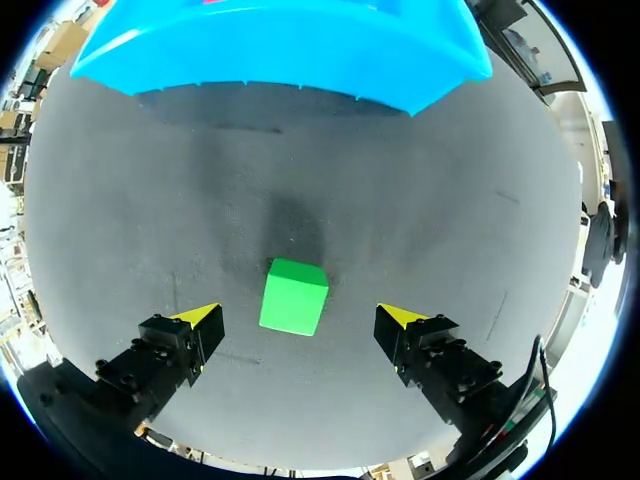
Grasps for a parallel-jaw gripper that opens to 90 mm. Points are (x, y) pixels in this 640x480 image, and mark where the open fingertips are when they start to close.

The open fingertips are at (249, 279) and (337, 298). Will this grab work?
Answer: Yes

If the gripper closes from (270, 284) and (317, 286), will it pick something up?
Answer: No

